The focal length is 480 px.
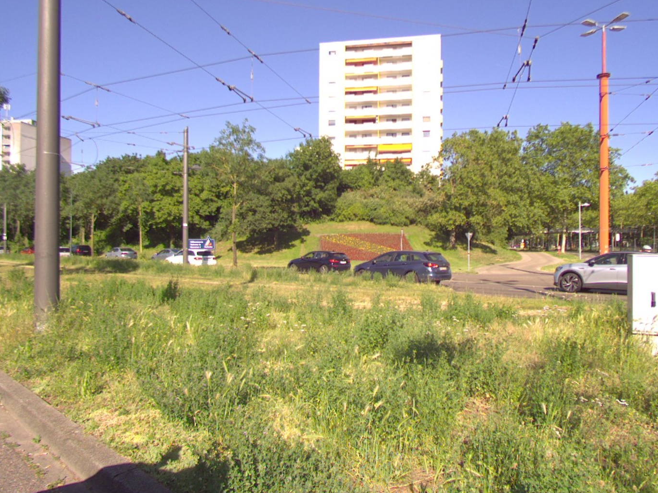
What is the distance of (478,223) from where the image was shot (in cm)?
4454

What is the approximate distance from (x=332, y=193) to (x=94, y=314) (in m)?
46.2

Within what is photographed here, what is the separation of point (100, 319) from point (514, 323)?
7104 mm

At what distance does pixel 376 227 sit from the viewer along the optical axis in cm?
5305

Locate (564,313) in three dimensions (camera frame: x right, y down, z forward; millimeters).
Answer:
(5430, 1506, 10900)

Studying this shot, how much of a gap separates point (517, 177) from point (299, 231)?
121 feet

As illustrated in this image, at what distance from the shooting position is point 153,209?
172 ft

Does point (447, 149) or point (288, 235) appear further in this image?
point (288, 235)

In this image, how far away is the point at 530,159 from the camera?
248ft

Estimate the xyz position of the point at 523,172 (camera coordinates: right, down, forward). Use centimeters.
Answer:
(2876, -1061, 6978)

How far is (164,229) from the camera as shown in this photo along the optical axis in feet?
187

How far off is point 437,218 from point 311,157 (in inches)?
621

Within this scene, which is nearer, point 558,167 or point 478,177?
point 478,177

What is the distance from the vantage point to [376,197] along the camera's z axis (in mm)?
55904

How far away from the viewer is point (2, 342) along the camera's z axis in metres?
6.41

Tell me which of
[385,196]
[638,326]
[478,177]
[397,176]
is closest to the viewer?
[638,326]

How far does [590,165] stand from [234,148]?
194ft

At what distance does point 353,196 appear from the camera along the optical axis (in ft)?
186

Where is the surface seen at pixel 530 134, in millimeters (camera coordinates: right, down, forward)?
(31371, -17045, 73425)

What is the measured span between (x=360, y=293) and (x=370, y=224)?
39443 mm

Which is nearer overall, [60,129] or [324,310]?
[60,129]

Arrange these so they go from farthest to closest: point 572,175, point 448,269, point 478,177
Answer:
point 572,175
point 478,177
point 448,269

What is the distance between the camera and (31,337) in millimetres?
6840
